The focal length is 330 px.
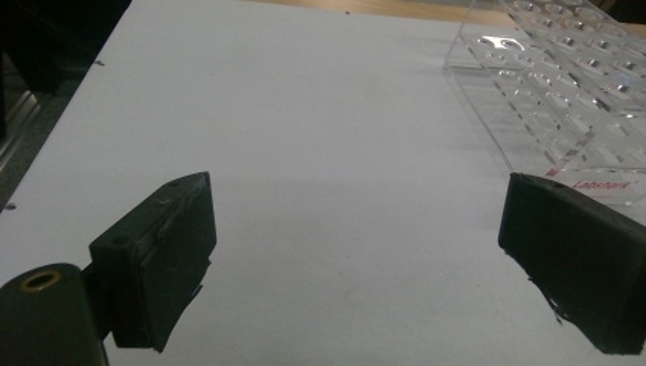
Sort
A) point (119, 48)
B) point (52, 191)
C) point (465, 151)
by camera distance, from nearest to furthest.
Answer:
point (52, 191)
point (465, 151)
point (119, 48)

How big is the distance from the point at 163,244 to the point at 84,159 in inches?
5.62

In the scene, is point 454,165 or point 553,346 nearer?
point 553,346

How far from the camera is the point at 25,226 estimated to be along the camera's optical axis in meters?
0.144

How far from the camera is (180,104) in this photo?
0.696 ft

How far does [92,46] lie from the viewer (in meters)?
1.090

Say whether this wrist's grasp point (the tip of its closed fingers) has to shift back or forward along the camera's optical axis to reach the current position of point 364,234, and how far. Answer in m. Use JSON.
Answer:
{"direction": "forward", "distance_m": 0.056}

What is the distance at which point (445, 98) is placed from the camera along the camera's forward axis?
0.862 feet

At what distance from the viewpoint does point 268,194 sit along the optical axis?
0.176 metres

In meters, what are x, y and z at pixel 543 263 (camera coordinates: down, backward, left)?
(0.019, -0.079, -0.053)

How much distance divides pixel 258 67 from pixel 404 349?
0.212m

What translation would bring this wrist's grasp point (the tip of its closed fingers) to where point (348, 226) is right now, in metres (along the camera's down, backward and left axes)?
(0.016, -0.058, -0.003)

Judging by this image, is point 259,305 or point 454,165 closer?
point 259,305

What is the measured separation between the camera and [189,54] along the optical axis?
251 millimetres

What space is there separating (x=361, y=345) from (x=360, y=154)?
11.1 centimetres

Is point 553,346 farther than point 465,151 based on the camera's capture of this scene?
No

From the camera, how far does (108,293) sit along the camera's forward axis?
0.061 m

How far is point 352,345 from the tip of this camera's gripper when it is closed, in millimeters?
62

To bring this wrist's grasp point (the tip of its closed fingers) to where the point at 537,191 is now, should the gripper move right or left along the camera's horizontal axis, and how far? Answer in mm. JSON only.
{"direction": "right", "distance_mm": 43}

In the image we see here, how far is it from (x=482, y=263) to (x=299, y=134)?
0.127 metres

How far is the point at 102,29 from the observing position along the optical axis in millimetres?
1062

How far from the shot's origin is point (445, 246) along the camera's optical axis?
0.561ft

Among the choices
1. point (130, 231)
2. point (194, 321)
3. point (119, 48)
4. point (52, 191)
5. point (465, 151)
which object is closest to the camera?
point (130, 231)

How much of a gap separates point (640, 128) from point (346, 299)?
0.544ft

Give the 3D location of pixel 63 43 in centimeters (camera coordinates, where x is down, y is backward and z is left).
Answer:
(-44.5, -104.8, 82.6)

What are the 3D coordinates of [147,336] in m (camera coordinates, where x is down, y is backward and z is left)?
(0.030, -0.063, 0.034)

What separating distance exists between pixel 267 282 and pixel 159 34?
0.749ft
